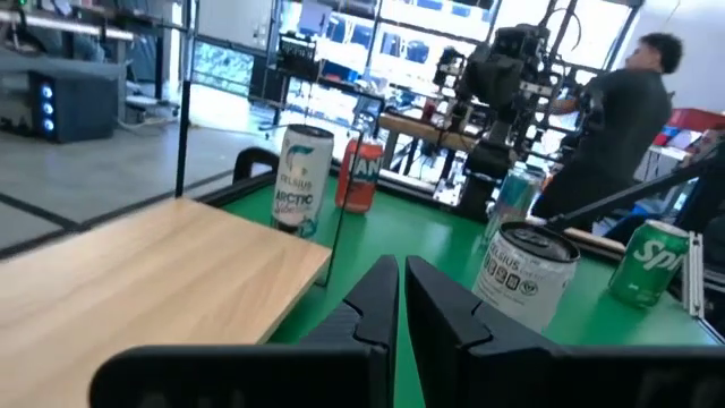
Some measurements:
distance from fingertips to the white can at (532, 256)? Answer in inches. Answer: 6.5 inches
